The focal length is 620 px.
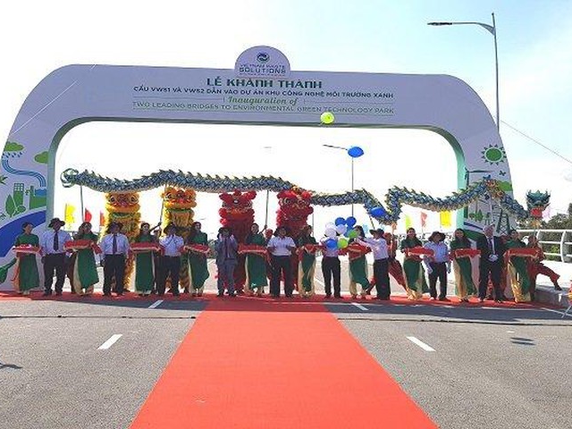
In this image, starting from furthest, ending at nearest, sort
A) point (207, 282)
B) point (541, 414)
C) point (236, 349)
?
1. point (207, 282)
2. point (236, 349)
3. point (541, 414)

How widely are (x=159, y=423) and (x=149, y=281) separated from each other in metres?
10.4

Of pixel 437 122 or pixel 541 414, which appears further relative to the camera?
pixel 437 122

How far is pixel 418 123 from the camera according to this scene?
1649 centimetres

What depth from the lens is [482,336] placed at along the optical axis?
9442mm

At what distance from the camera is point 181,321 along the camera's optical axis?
10514 mm

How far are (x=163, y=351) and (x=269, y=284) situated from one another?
8.42 meters

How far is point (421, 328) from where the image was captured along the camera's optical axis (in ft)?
33.1

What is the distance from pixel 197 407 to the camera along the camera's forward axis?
5.27m

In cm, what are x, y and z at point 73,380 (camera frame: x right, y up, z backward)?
(-207, -162, -614)

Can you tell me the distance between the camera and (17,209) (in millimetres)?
16189

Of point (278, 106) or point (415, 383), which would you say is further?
point (278, 106)

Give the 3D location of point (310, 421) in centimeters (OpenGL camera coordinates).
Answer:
(19, -162, -488)

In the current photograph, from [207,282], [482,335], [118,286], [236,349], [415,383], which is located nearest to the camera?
[415,383]

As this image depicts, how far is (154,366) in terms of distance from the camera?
6831mm

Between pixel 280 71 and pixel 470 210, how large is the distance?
627cm

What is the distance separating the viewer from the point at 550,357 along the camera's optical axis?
25.5ft

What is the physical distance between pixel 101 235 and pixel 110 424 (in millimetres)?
13253

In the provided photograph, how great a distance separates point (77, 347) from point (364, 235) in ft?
29.4

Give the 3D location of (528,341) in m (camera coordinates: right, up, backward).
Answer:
(3.53, -1.85, -9.01)

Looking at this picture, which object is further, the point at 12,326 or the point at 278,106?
the point at 278,106

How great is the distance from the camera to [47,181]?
1641 centimetres

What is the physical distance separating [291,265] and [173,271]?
287 centimetres
